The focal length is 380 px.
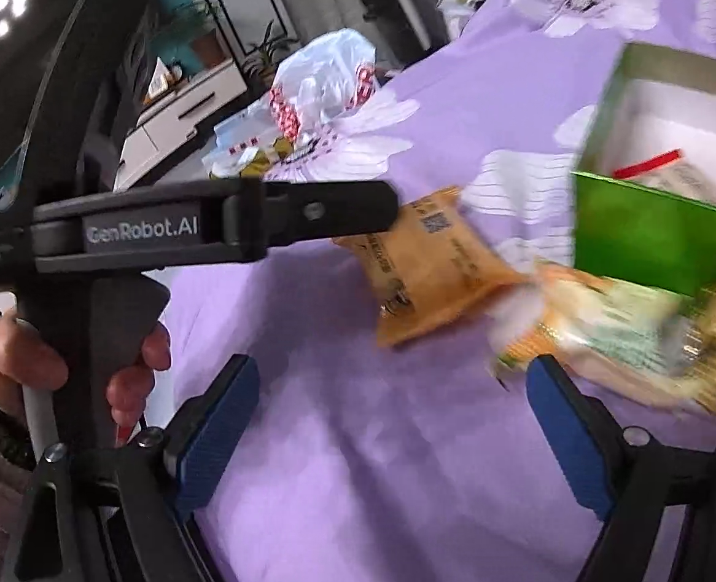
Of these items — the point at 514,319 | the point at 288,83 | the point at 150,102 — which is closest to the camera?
the point at 514,319

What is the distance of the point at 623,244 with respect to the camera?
134 millimetres

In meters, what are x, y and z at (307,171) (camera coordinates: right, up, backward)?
(-0.047, 0.107, -0.328)

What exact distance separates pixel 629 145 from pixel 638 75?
0.068 metres

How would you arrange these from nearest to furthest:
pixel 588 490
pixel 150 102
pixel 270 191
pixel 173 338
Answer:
pixel 588 490
pixel 270 191
pixel 173 338
pixel 150 102

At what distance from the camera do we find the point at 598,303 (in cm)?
12.5

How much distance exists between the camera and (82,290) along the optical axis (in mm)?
105

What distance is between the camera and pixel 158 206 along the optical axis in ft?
0.245

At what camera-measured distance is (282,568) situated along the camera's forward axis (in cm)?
13.3

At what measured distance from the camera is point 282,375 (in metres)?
0.198

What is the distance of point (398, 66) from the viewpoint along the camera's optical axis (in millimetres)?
1372

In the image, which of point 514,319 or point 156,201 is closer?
point 156,201

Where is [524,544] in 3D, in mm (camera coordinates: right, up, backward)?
(59, -99, -109)

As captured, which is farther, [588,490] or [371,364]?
[371,364]

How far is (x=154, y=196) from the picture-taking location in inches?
2.90

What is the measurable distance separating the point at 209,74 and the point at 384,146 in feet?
6.044

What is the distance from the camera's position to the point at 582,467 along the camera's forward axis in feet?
0.229

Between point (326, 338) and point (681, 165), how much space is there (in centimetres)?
25.4

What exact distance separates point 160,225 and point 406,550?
14.1cm

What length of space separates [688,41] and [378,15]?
3.481 ft

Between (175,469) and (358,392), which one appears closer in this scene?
(175,469)

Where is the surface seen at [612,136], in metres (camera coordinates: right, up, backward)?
(0.159, 0.095, -0.183)

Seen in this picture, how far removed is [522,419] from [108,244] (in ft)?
0.521
